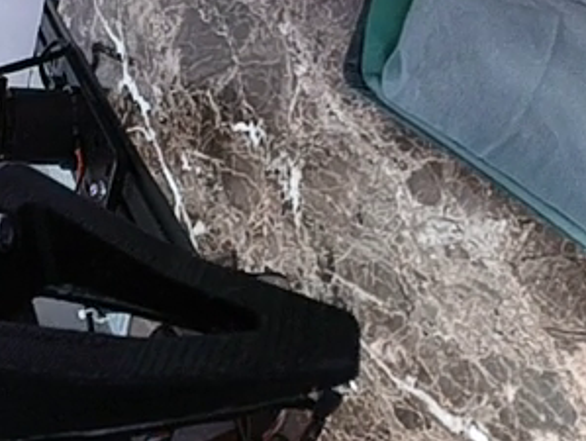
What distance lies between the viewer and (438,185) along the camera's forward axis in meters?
0.229

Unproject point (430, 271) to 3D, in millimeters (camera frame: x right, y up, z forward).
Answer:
(48, -18, 233)

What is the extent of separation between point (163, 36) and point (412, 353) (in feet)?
0.880

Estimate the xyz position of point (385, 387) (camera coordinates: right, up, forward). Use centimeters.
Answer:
(3.6, -6.3, 25.1)

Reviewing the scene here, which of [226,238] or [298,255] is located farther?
[226,238]

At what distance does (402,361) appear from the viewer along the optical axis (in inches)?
9.59

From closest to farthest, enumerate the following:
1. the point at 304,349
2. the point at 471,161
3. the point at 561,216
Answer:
the point at 304,349 → the point at 561,216 → the point at 471,161

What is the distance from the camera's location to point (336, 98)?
10.78 inches

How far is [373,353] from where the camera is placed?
257mm

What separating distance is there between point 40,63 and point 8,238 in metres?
0.512

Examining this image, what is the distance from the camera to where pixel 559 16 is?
0.182m

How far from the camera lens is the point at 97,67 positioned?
20.16 inches

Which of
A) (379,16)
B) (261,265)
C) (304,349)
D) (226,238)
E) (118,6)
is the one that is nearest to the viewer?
(304,349)

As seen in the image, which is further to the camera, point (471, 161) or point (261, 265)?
point (261, 265)

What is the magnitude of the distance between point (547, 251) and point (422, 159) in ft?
0.200

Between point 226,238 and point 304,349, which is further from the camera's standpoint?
point 226,238

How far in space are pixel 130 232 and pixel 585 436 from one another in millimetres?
144

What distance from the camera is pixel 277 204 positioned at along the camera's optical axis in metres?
0.309

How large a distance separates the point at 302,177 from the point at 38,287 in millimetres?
184

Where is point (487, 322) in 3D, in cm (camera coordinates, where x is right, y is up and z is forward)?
(6.4, -3.3, 21.2)

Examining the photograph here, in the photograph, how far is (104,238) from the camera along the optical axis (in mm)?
116

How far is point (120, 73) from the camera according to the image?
0.468 meters

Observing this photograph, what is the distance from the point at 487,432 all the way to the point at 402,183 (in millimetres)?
93
